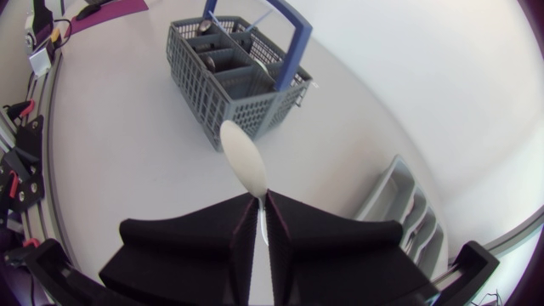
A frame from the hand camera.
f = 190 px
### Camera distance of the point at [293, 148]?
The estimated depth of the point at [293, 148] from the camera is 0.349 meters.

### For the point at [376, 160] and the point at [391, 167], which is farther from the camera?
Of the point at [376, 160] and the point at [391, 167], the more distant from the viewpoint is the point at [376, 160].

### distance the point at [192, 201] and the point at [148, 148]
The real-world distance between the point at [192, 201] and the point at [148, 148] is approximately 0.108 meters.

